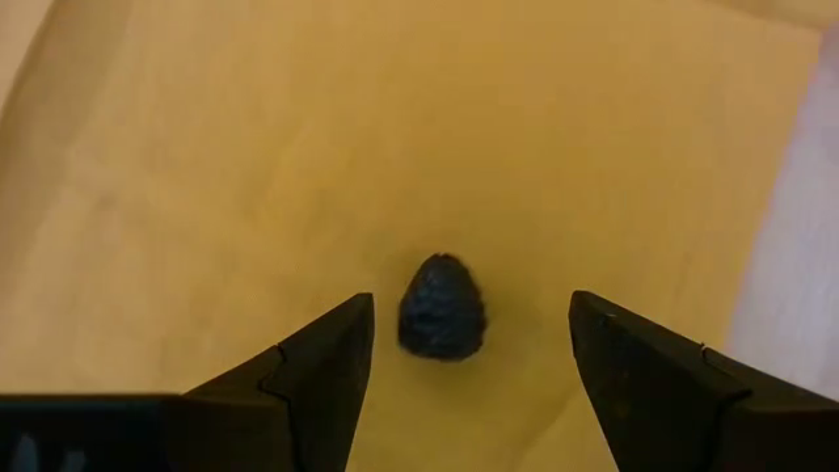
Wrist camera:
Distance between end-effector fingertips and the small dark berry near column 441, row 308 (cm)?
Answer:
0.6
